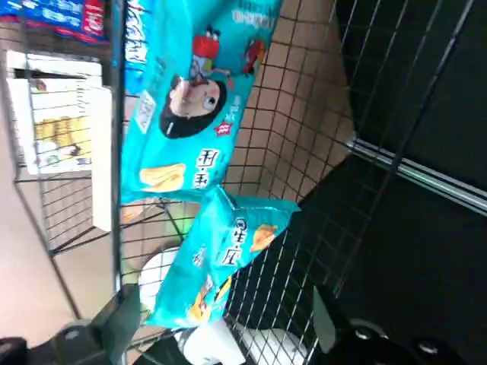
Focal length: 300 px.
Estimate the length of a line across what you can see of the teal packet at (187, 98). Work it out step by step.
True size ≈ 7.1 cm
Opposite edges: (142, 89), (243, 110)
Size in the image = √((243 - 142)² + (110 - 89)²) = 103 px
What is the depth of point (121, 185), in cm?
21.8
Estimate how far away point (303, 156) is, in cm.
83.7
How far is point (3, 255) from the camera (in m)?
0.481
